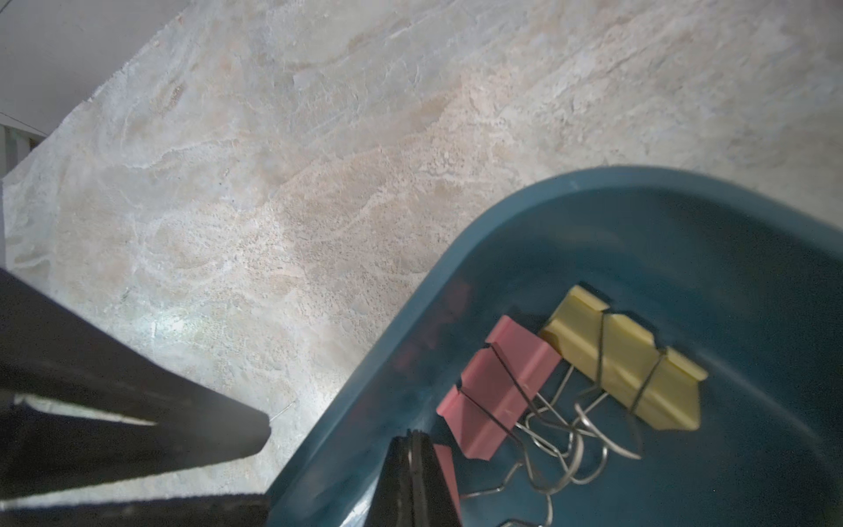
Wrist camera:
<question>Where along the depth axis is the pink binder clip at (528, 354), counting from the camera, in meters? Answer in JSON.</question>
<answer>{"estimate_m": 0.116}</answer>
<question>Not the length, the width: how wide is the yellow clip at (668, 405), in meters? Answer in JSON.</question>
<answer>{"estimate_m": 0.026}</answer>
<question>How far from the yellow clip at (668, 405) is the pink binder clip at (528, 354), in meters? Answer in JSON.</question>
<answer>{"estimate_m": 0.044}</answer>
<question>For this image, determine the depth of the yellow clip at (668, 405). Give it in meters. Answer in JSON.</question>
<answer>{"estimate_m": 0.097}</answer>
